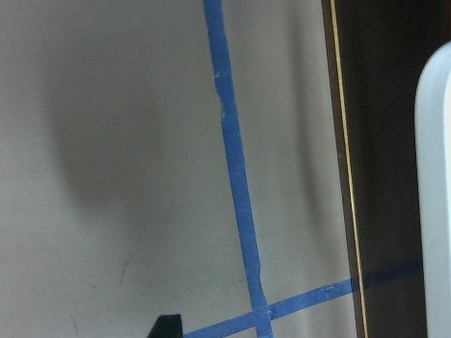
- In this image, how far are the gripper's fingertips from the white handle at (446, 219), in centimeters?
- approx. 6.4 centimeters
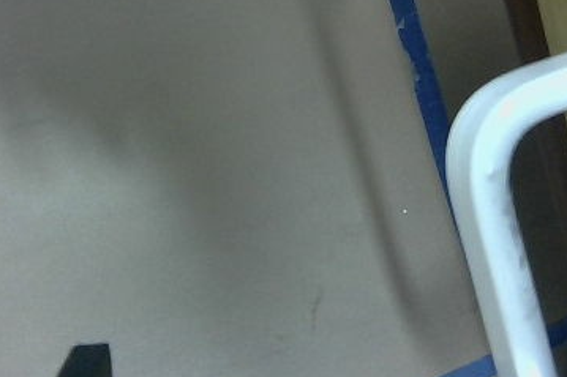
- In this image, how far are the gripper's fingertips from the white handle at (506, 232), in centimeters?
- approx. 4.7 centimeters
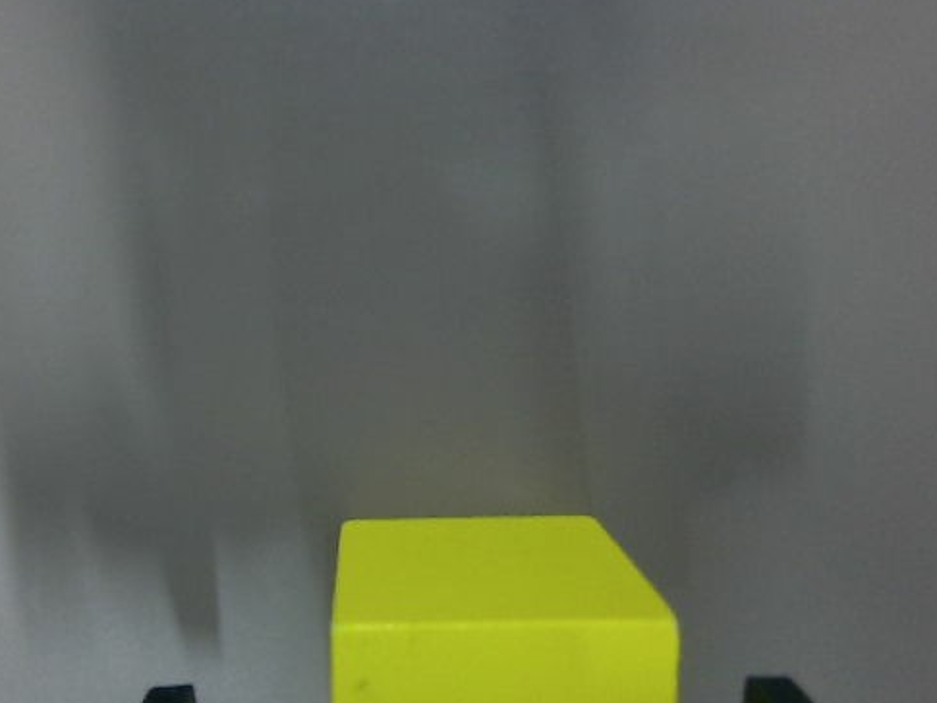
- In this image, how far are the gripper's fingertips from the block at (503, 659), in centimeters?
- approx. 3.7 centimeters
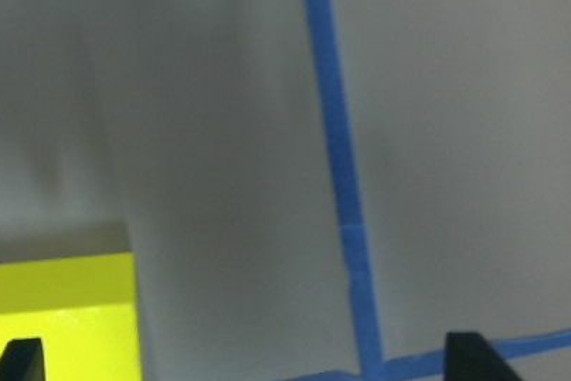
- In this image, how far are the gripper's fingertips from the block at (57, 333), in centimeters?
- approx. 5.9 centimeters
